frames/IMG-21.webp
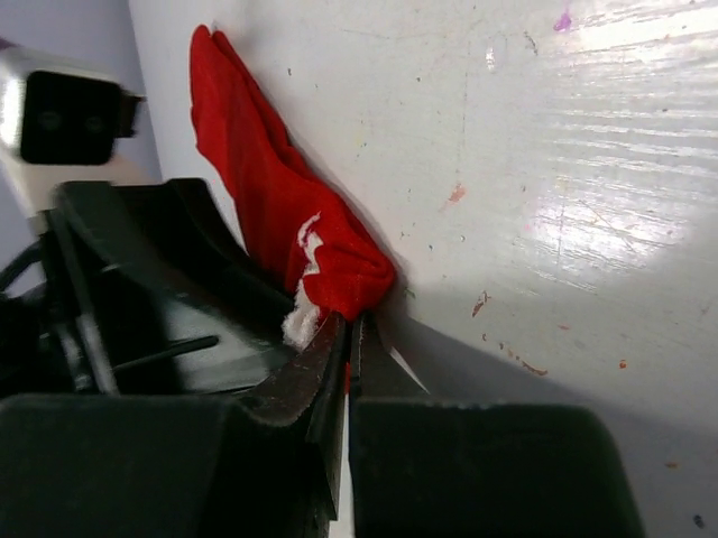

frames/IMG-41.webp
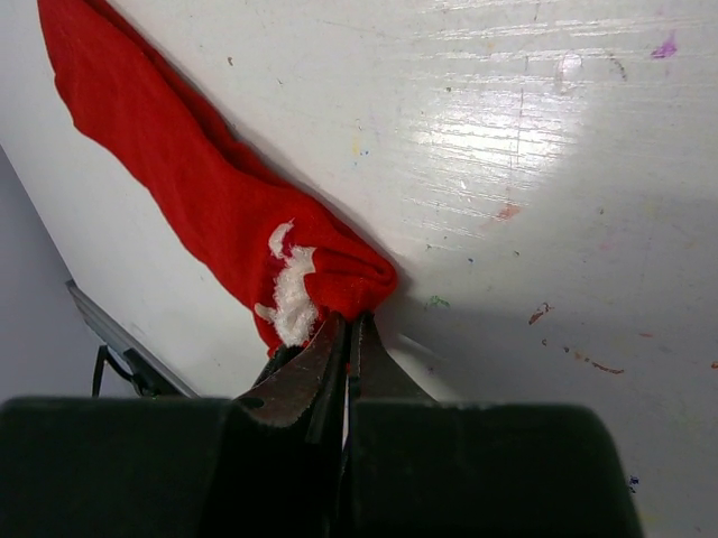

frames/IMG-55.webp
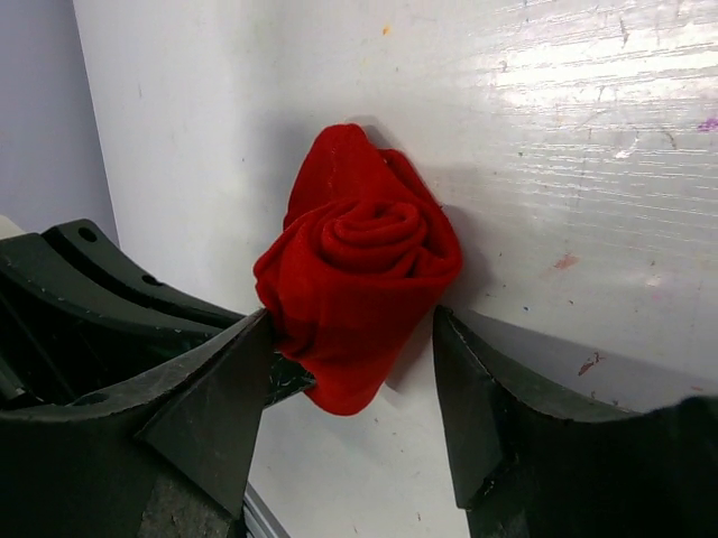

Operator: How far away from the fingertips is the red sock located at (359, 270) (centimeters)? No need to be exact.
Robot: I'd put it at 3 centimetres.
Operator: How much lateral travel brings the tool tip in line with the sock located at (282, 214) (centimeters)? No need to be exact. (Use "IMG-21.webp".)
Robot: My estimate is 3 centimetres left.
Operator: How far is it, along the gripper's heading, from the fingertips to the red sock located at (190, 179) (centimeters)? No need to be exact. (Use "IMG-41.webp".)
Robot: 6 centimetres forward.
